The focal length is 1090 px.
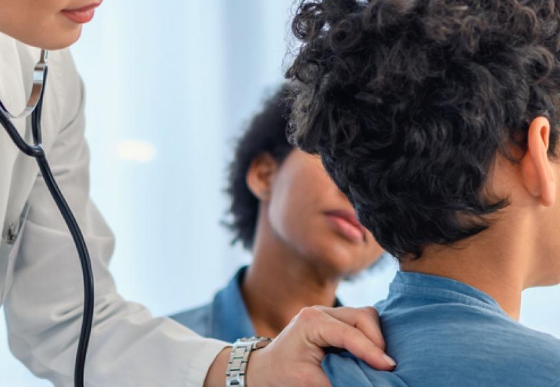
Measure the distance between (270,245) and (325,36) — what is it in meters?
0.62

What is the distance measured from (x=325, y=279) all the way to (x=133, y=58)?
809 millimetres

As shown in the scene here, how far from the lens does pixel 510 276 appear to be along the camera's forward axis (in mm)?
1041

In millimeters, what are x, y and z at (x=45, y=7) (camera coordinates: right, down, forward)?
(-201, -159, 931)

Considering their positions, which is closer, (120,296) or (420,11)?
(420,11)

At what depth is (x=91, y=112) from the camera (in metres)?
2.18

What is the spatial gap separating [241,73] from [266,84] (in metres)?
0.06

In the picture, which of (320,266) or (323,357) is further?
(320,266)

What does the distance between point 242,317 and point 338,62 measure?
1.98ft

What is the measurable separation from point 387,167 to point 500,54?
0.45ft

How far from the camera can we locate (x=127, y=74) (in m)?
2.21

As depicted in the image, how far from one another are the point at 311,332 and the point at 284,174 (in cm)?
62

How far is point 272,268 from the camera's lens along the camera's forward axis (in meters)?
1.61

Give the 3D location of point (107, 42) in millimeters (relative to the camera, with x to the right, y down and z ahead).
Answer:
(-347, -303, 2187)

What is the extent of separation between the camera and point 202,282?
228 centimetres

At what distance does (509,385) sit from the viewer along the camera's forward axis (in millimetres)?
873

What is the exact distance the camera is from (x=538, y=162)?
3.26 ft

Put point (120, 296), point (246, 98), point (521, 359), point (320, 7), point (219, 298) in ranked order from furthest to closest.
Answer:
point (246, 98) → point (219, 298) → point (120, 296) → point (320, 7) → point (521, 359)

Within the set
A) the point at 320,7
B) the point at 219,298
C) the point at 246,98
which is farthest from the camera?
the point at 246,98

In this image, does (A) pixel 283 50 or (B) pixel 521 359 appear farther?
(A) pixel 283 50

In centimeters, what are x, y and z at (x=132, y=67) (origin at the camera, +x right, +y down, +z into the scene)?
(-30, -26, 221)

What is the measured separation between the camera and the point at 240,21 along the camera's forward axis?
7.68ft

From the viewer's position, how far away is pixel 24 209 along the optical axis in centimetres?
124
